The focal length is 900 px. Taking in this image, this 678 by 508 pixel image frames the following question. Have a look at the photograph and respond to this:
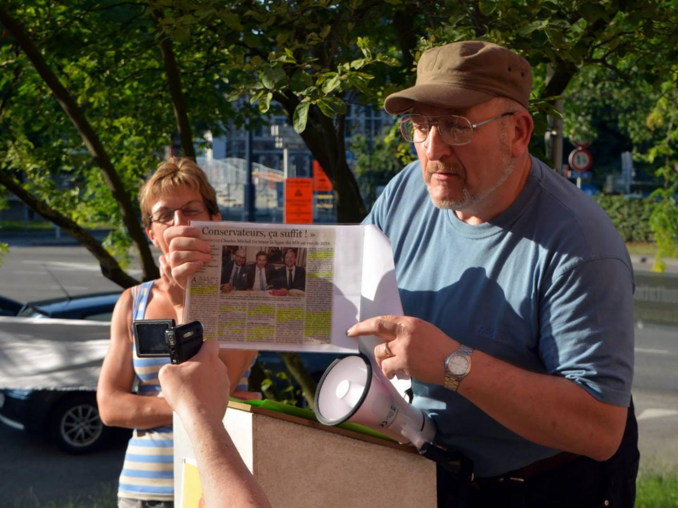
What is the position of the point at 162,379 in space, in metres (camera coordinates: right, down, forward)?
(-0.32, 0.23, 1.65)

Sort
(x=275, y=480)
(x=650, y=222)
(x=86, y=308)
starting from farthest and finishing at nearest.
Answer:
(x=86, y=308), (x=650, y=222), (x=275, y=480)

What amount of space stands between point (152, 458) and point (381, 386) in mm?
1168

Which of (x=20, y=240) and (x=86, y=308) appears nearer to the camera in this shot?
(x=86, y=308)

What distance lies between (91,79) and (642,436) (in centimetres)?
559

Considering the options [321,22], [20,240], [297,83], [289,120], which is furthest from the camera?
[20,240]

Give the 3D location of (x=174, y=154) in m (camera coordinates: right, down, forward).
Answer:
(-1.12, -0.68, 6.20)

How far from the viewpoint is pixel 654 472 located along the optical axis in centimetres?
632

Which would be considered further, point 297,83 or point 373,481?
point 297,83

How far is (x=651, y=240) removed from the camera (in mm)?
28645

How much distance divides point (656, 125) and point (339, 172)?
8.77 feet

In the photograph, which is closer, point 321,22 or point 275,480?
point 275,480

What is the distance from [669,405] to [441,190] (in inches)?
308

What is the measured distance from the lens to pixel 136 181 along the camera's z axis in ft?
19.3

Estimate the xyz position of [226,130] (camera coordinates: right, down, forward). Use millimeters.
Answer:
(-754, -832, 6096)

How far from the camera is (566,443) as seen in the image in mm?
1967

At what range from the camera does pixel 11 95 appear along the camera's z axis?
5.26 meters

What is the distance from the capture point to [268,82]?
2.87 meters

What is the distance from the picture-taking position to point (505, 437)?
2155mm

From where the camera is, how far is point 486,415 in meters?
2.16

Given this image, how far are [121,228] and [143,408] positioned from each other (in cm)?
329

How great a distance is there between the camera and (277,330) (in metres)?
2.20

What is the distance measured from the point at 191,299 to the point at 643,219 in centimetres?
2834
